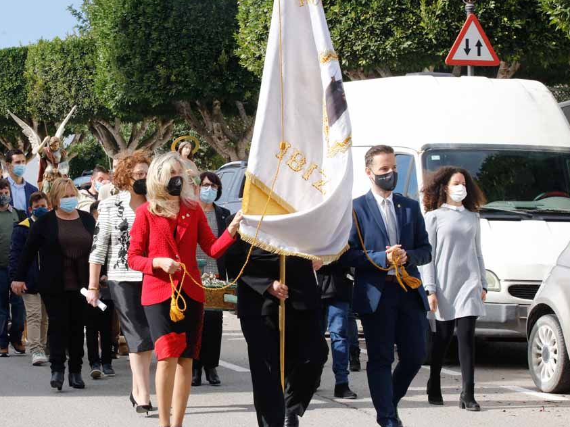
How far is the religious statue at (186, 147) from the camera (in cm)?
1103.9
